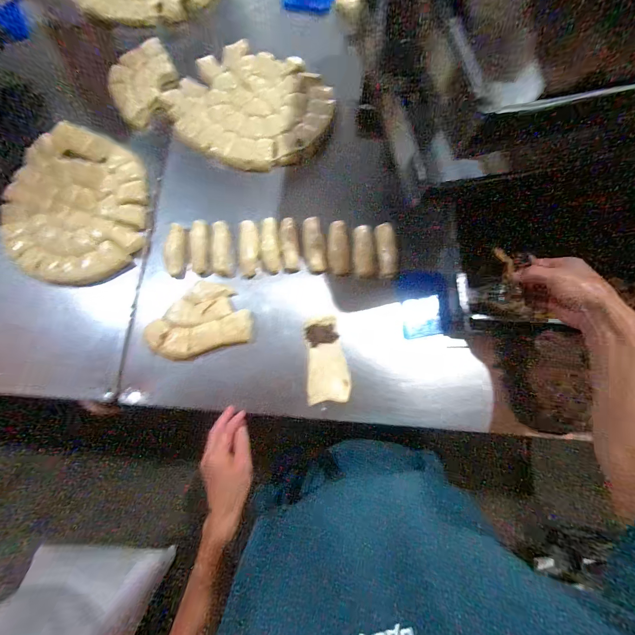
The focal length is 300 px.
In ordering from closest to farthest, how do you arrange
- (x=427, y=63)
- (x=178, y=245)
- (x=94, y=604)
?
(x=427, y=63), (x=178, y=245), (x=94, y=604)

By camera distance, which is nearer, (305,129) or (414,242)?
(414,242)

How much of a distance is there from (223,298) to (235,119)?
15.00 inches

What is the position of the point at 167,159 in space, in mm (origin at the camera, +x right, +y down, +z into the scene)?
(-315, -330, 625)

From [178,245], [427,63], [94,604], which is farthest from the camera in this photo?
[94,604]

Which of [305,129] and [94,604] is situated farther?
[94,604]

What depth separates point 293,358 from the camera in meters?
0.532

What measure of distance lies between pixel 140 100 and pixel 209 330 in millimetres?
536

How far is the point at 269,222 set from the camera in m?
0.566

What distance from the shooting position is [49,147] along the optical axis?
0.608m

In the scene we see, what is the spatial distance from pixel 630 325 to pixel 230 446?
0.524 metres

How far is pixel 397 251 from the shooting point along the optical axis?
0.550 m

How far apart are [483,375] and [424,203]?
323 millimetres

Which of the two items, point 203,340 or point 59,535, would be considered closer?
point 203,340

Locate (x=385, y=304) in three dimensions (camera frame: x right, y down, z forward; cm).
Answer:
(12.3, -2.3, 54.5)

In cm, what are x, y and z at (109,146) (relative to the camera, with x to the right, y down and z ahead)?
(-43.0, -35.3, 61.6)

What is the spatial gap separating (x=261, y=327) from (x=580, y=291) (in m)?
0.459

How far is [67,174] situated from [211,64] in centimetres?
38.8

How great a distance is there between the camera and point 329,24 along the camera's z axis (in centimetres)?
73.6

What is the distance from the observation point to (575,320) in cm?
39.2

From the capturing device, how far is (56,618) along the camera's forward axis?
3.070 feet

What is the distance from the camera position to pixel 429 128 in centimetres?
50.1

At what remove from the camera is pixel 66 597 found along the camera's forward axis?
96.6cm
